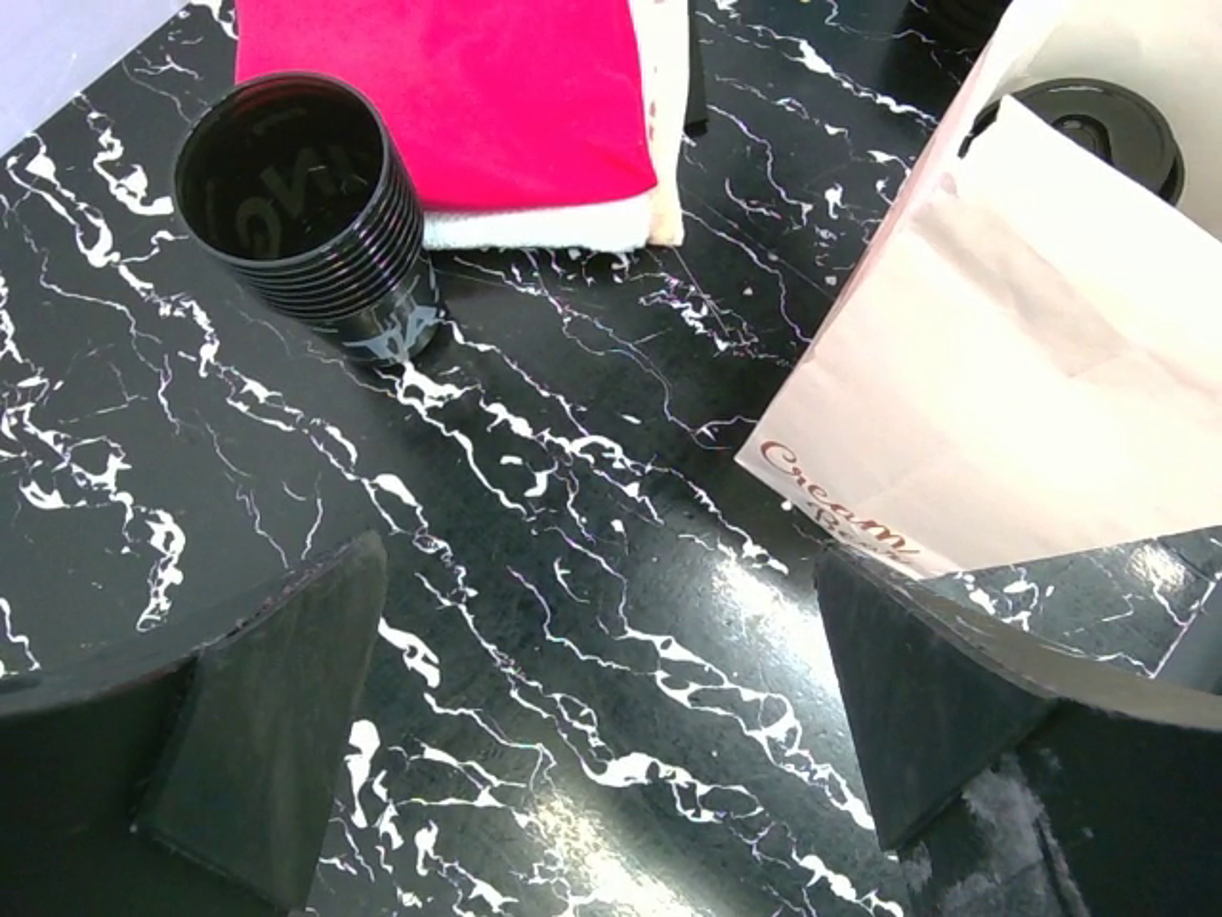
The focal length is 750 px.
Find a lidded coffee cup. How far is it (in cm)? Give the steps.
Position in the image: (1079, 115)
Endpoints: (1052, 82), (1183, 169)
Apparent size = √((1183 − 1052)² + (169 − 82)²) = 157 px
True size ≈ 6.4 cm
Distance = focal length × true size ÷ apparent size = 750 × 6.4 ÷ 157 = 30.6 cm
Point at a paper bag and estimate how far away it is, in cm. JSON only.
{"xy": [993, 383], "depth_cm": 20.2}
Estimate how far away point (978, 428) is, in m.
0.225
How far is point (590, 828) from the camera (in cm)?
35.8
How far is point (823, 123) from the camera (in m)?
0.457
